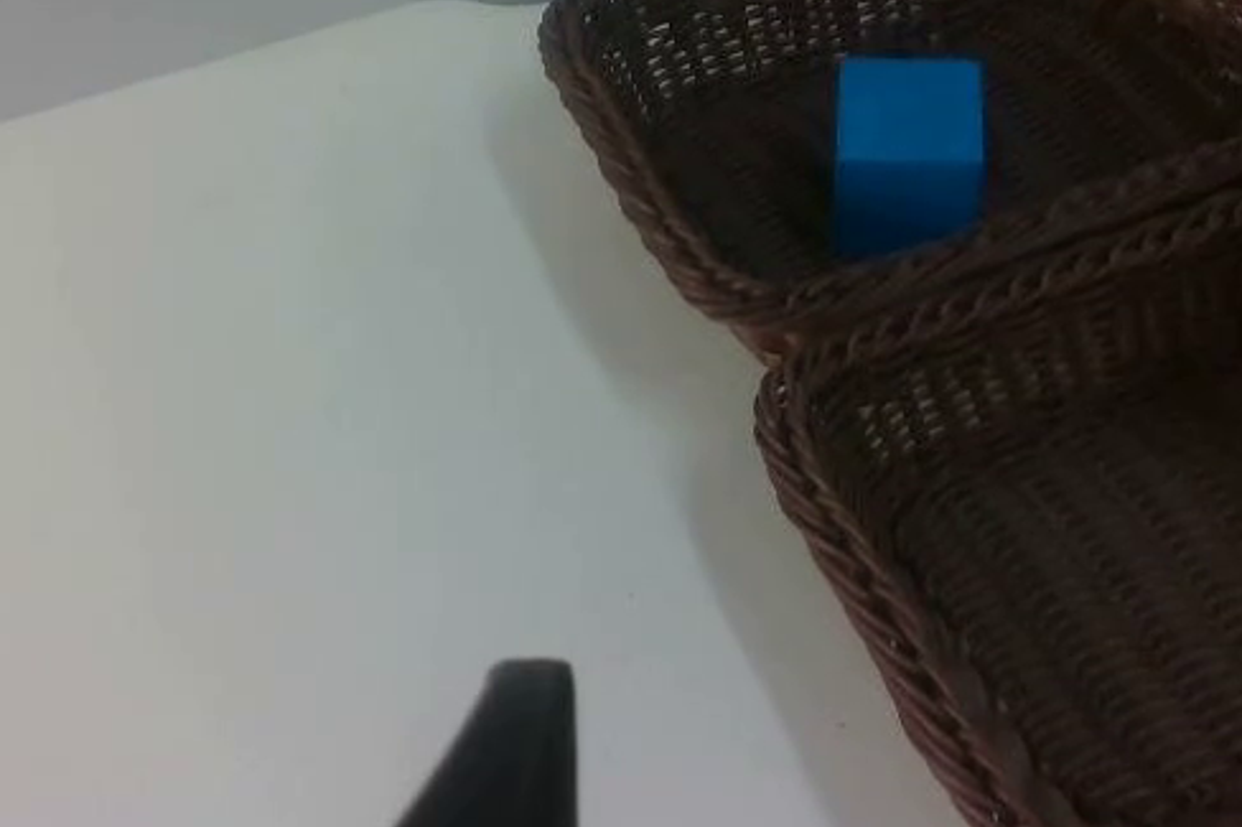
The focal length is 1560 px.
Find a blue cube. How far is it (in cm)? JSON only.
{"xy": [909, 174], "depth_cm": 52.9}
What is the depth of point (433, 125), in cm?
65.9
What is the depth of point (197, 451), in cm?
55.5
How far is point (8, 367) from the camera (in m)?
0.589
